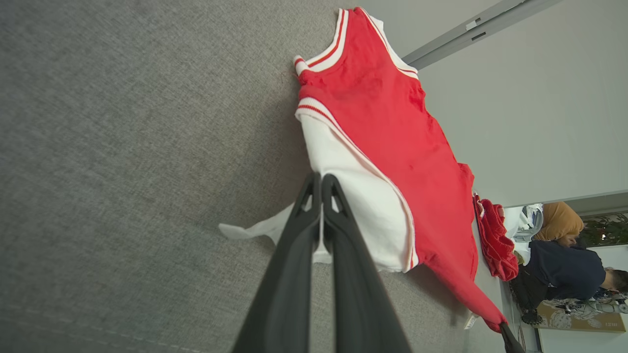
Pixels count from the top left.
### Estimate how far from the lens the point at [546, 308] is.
It's 216.2 centimetres away.

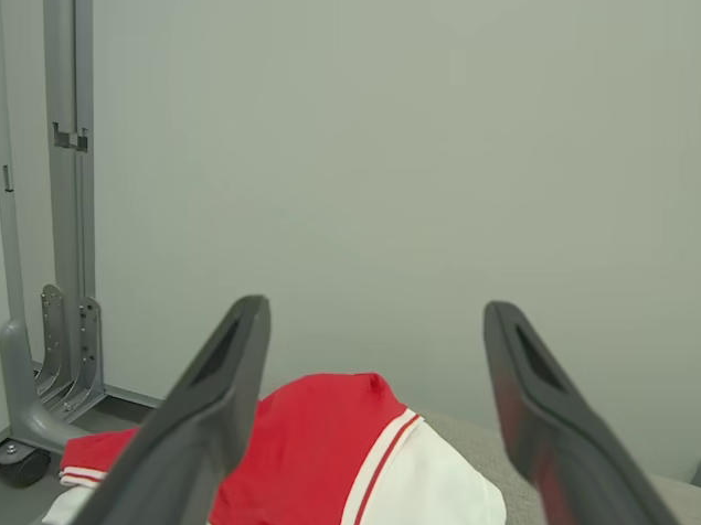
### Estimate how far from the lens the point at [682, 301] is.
It's 63.2 centimetres away.

